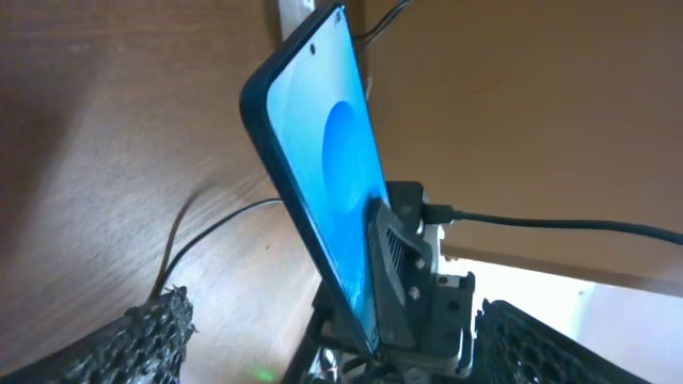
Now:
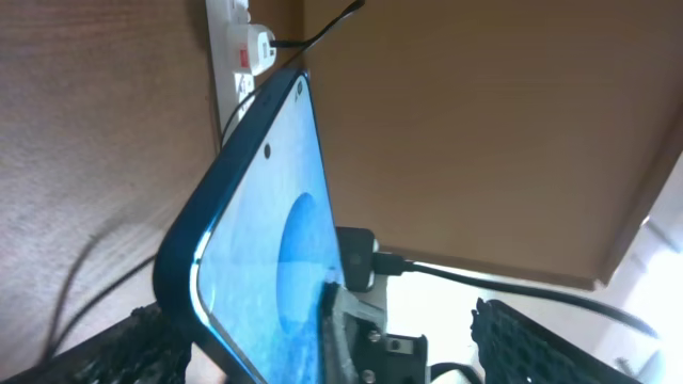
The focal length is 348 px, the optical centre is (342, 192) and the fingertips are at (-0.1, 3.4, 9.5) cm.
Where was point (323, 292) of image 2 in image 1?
[368, 201]
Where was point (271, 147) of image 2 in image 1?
[316, 48]
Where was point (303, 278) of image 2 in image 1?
[347, 175]
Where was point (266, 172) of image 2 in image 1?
[312, 64]
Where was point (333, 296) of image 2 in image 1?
[377, 206]
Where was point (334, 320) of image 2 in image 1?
[378, 227]
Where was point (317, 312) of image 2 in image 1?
[363, 215]
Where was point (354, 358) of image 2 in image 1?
[400, 276]
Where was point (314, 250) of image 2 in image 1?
[357, 161]
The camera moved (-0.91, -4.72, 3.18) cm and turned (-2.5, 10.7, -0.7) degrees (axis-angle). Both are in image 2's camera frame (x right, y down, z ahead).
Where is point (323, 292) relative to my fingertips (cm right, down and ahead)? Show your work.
Same point in image 1: (368, 201)
Lens distortion: small
Without the rotation = (368, 201) rotated by (2.5, -10.7, 0.7) degrees = (303, 186)
Parallax in y = 186 - 292 = -106 px
Pixels from centre = 186 - 192 = -6 px
Depth = (focal length · move down - pixels from centre · move ahead) / parallax = (348 · (-4.72) - (-6) · 3.18) / (-106) = (-1642.56 - (-19.08)) / (-106) = -1623.48 / (-106) = 15.3 cm
Right of the camera = (x - centre x) · depth / focal length = (323 - 342) · 15.3 / 348 = -0.8 cm
Down from the camera = (y - centre y) · depth / focal length = (292 - 192) · 15.3 / 348 = 4.4 cm
Offset = (right, down, depth) - fingertips = (-0.8, 4.4, 15.3) - (-0.1, 3.4, 9.5) = (-0.7, 1.0, 5.8) cm
Between the fingers? no
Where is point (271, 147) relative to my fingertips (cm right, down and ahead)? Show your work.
Same point in image 1: (316, 48)
Lens distortion: small
Without the rotation = (316, 48) rotated by (2.5, -10.7, 0.7) degrees = (250, 24)
Parallax in y = 24 - 147 = -123 px
Pixels from centre = 24 - 192 = -168 px
Depth = (focal length · move down - pixels from centre · move ahead) / parallax = (348 · (-4.72) - (-168) · 3.18) / (-123) = (-1642.56 - (-534.24)) / (-123) = -1108.32 / (-123) = 9.0 cm
Right of the camera = (x - centre x) · depth / focal length = (271 - 342) · 9.0 / 348 = -1.8 cm
Down from the camera = (y - centre y) · depth / focal length = (147 - 192) · 9.0 / 348 = -1.2 cm
Offset = (right, down, depth) - fingertips = (-1.8, -1.2, 9.0) - (-0.1, 3.4, 9.5) = (-1.7, -4.6, -0.5) cm
Between the fingers? no
